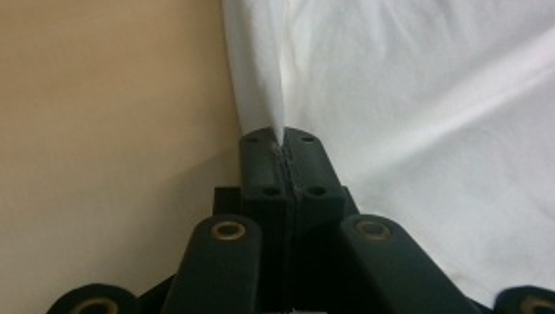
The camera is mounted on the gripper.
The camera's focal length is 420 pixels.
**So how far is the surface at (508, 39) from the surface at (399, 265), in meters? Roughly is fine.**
about 0.12 meters

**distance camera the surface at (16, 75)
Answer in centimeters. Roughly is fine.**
about 12 centimeters

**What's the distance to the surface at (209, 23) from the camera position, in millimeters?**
about 145 millimeters

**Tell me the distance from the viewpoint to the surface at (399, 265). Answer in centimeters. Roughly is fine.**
about 7 centimeters

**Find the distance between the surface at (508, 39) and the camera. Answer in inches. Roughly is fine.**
about 6 inches

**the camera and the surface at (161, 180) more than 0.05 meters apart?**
yes

